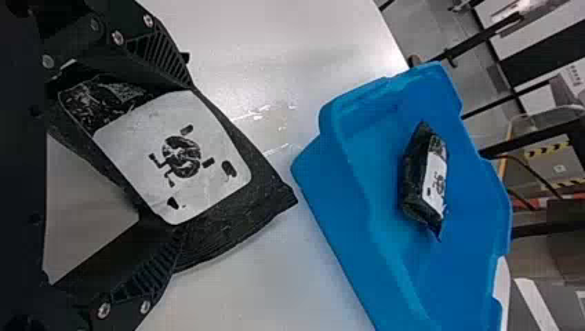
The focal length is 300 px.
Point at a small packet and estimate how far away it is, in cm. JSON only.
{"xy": [422, 179], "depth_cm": 34.7}
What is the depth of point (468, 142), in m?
0.425
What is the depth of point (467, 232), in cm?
38.9
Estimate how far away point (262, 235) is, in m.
0.208
